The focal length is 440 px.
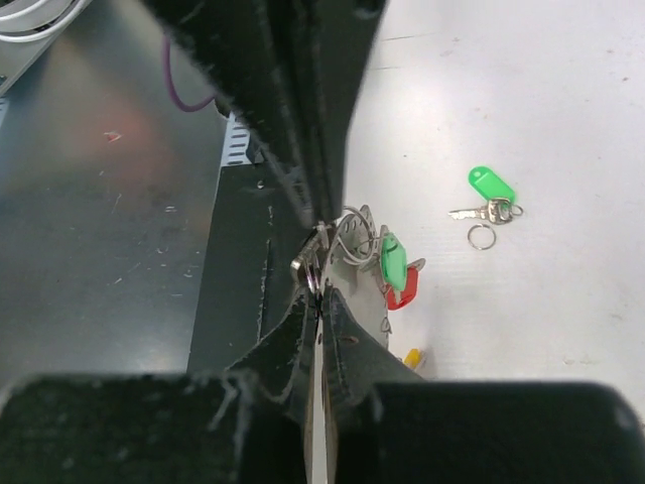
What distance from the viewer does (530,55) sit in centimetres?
43.8

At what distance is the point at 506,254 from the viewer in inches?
14.54

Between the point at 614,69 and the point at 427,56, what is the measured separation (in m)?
0.177

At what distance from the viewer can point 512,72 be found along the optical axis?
0.435 meters

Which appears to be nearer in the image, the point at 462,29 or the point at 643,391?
the point at 643,391

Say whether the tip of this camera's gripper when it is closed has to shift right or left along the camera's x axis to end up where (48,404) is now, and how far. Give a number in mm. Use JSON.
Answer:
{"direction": "left", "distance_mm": 20}

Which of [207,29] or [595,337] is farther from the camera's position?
[595,337]

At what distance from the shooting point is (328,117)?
0.104 m

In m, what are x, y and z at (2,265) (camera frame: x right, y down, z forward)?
(-0.363, 0.027, 0.491)

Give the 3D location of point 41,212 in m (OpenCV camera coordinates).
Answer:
(-0.329, -0.035, 0.508)

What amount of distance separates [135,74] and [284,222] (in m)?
0.311

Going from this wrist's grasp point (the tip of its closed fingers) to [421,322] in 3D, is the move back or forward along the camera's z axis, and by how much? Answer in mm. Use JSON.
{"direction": "forward", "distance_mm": 215}

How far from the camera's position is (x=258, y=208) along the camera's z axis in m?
0.442

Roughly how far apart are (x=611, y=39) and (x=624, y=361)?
31.2cm

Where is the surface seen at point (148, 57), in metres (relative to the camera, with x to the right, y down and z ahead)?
(-0.226, -0.239, 0.565)

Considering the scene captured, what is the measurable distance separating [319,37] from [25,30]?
677mm

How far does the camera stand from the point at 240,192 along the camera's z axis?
17.88 inches

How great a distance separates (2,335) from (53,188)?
0.175 meters

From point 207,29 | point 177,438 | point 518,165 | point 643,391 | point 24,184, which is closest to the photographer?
point 177,438

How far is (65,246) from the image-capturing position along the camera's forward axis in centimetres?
48.1

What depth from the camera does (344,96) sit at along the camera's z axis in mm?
101

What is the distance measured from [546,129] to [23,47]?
66.6 cm

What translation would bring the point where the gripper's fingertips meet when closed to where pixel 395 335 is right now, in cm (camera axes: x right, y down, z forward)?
(6.2, 5.9, 21.6)

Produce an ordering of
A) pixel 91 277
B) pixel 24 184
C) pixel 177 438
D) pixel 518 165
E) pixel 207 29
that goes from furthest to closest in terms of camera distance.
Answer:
pixel 24 184, pixel 91 277, pixel 518 165, pixel 207 29, pixel 177 438

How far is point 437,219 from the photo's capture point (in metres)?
0.395

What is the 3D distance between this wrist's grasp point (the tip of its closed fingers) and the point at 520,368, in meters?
0.254
